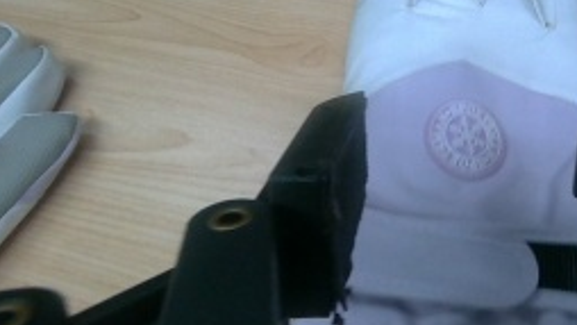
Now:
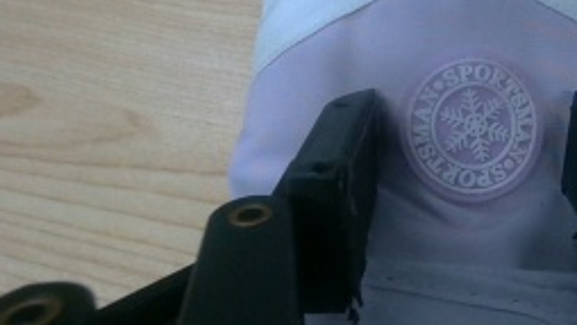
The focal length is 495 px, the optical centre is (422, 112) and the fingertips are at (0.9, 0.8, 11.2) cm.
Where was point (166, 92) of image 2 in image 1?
[274, 137]
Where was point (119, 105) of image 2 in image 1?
[243, 144]
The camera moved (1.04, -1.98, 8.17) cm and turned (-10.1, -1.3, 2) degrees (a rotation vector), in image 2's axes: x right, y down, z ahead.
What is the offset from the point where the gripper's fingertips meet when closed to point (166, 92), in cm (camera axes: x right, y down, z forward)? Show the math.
Match in image 1: (274, 137)
Lens distortion: small
Corrected for the turn = (274, 137) rotated by (10.1, 1.3, -2) degrees = (285, 55)
Disparity in x = 285 − 166 = 119 px
Pixels from centre = 285 − 422 = -137 px
Depth = (focal length × move right − pixels from centre × move ahead) / disparity = (495 × 1.04 − (-137) × 8.17) / 119 = (514.8 − (-1119.29)) / 119 = 1634.09 / 119 = 13.7 cm
Right of the camera = (x − centre x) × depth / focal length = (166 − 422) × 13.7 / 495 = -7.1 cm
Down from the camera = (y − centre y) × depth / focal length = (92 − 112) × 13.7 / 495 = -0.6 cm
Offset = (right, down, depth) − fingertips = (-7.1, -0.6, 13.7) − (0.9, 0.8, 11.2) = (-8.0, -1.4, 2.5) cm
Is that point where the fingertips would close? no
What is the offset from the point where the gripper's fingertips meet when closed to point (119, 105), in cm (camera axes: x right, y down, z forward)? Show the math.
Match in image 1: (243, 144)
Lens distortion: small
Corrected for the turn = (243, 144) rotated by (10.1, 1.3, -2) degrees = (255, 63)
Disparity in x = 255 − 119 = 136 px
Pixels from centre = 255 − 422 = -167 px
Depth = (focal length × move right − pixels from centre × move ahead) / disparity = (495 × 1.04 − (-167) × 8.17) / 136 = (514.8 − (-1364.39)) / 136 = 1879.19 / 136 = 13.8 cm
Right of the camera = (x − centre x) × depth / focal length = (119 − 422) × 13.8 / 495 = -8.4 cm
Down from the camera = (y − centre y) × depth / focal length = (105 − 112) × 13.8 / 495 = -0.2 cm
Offset = (right, down, depth) − fingertips = (-8.4, -0.2, 13.8) − (0.9, 0.8, 11.2) = (-9.3, -1.0, 2.6) cm
Is that point where the fingertips would close? no
